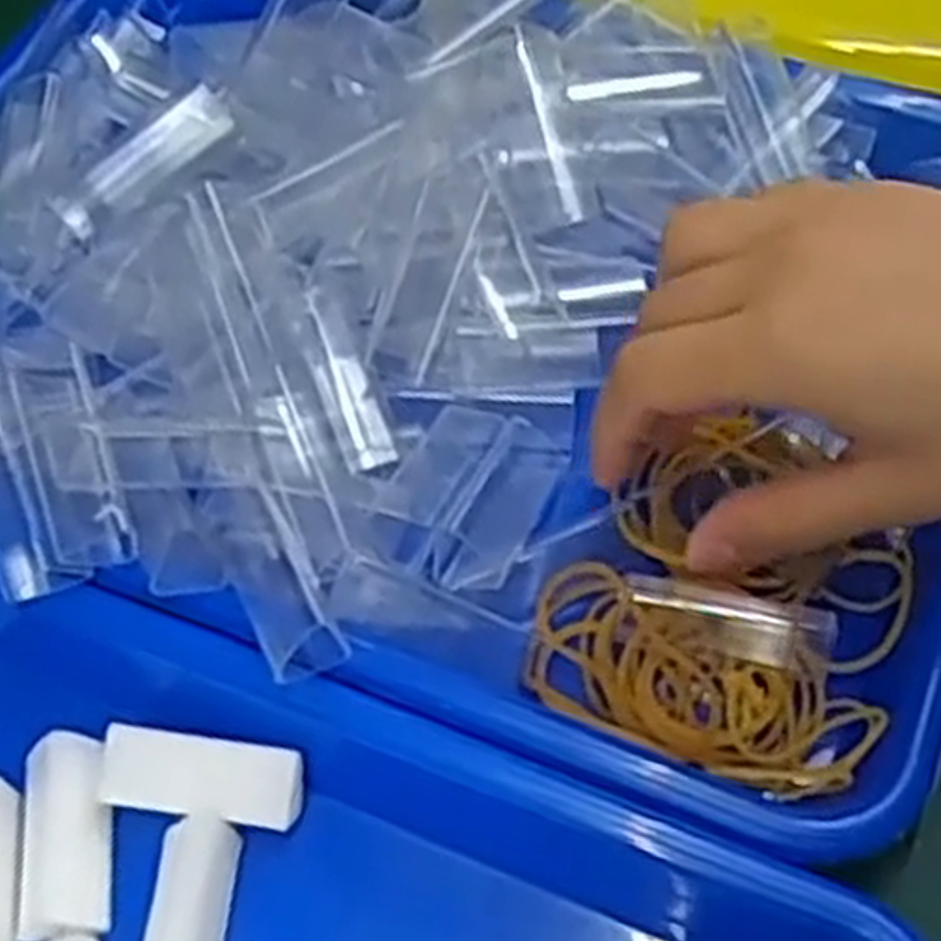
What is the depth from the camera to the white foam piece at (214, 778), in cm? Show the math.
Edges: (101, 766), (303, 794)
True size across the view ≈ 4.8 cm
Size in the image = √((303 - 101)² + (794 - 766)²) = 204 px
Focal length ≈ 1410 px
Depth = focal length · true size / size in the image = 1410 · 4.8 / 204 = 33.2 cm
